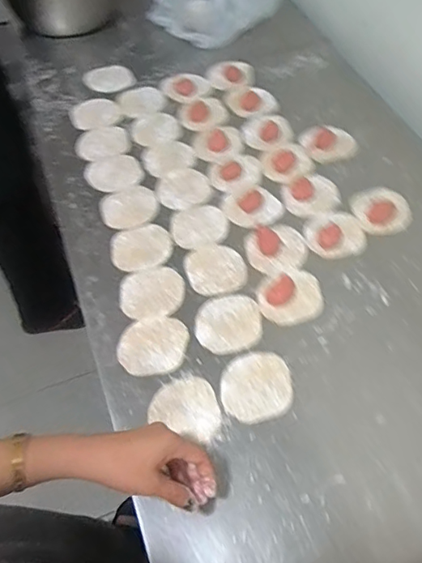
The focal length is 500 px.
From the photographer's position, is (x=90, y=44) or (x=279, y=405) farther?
(x=90, y=44)

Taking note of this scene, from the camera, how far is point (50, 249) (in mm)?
1604

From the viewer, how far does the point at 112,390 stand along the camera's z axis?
2.009ft

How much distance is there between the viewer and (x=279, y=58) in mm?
1007

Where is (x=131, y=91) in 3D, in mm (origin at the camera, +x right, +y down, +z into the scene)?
(-152, -362, 947)

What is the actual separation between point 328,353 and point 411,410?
112 mm

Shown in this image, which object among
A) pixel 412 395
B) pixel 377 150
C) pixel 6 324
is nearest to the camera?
pixel 412 395

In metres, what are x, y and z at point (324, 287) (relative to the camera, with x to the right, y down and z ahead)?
(0.155, 0.009, 0.681)

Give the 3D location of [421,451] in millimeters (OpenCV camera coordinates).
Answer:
(229, 185, 546)

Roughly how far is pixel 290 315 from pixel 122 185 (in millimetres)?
351

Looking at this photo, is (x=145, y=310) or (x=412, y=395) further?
(x=145, y=310)

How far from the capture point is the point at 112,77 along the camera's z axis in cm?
97.9

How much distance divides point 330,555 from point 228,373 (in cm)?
21.9

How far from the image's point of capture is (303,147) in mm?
842

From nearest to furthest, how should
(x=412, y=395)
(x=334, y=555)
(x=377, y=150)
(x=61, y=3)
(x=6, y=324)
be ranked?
(x=334, y=555) → (x=412, y=395) → (x=377, y=150) → (x=61, y=3) → (x=6, y=324)

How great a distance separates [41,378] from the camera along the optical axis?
61.65 inches

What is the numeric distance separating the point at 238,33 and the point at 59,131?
1.426 feet

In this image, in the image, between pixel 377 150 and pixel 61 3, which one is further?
pixel 61 3

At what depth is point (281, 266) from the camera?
0.70 meters

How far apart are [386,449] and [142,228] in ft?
1.46

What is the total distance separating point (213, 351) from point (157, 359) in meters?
0.07

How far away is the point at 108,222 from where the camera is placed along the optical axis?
0.76m

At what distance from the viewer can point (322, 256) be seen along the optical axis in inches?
27.86
